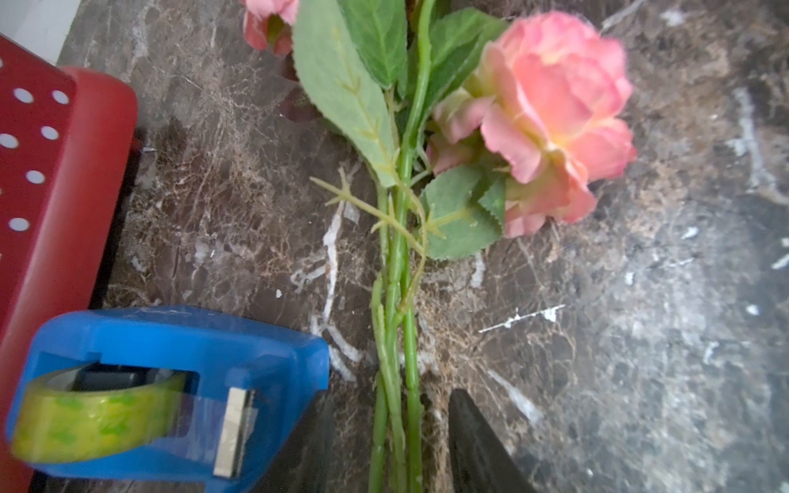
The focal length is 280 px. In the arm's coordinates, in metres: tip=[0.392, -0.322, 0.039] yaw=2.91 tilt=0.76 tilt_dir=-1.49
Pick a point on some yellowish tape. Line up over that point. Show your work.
Yellowish tape: at (72, 427)
Where the gripper would land: (394, 399)
Error right in the picture ≈ -0.096 m
Error up in the picture ≈ -0.005 m
Picture right, in the arm's axes = (cos(yaw), sin(yaw)) = (cos(2.91), sin(2.91)) = (-0.973, 0.230)
Picture up, in the arm's axes = (-sin(yaw), cos(yaw)) = (-0.230, -0.973)
Move = error right × picture right + error up × picture up = -0.096 × (-0.973, 0.230) + (-0.005) × (-0.230, -0.973) = (0.095, -0.017) m
Target = tip + move = (0.392, -0.322) + (0.095, -0.017) = (0.487, -0.339) m
Length of the move = √(0.095² + (-0.017)²) = 0.097 m
Lined up already (within 0.02 m)? 0.097 ≥ 0.02, so no
